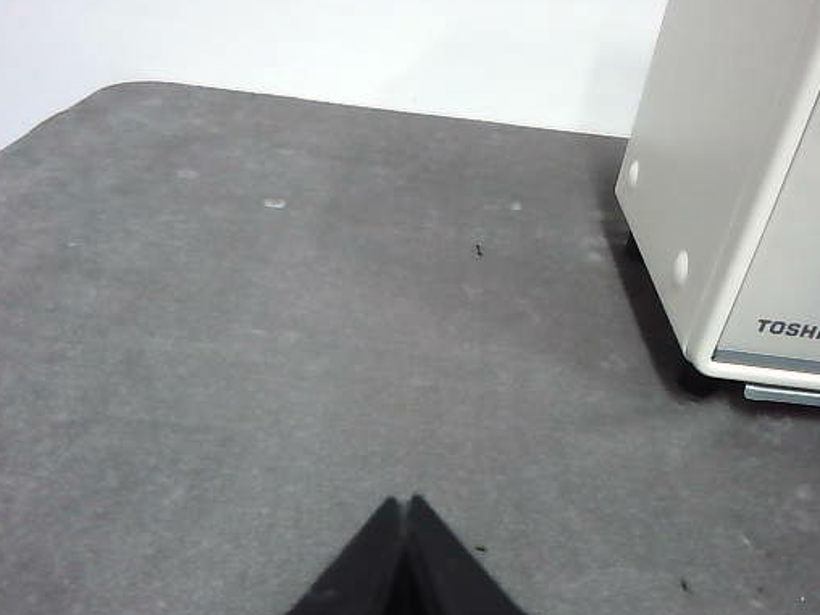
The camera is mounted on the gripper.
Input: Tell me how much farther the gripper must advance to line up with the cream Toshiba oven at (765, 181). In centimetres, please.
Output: Approximately 18.5 centimetres.
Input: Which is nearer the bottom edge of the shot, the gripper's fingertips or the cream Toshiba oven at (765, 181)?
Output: The gripper's fingertips are closer to the bottom edge than the cream Toshiba oven at (765, 181).
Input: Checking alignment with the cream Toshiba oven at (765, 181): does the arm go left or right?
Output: My answer: right.
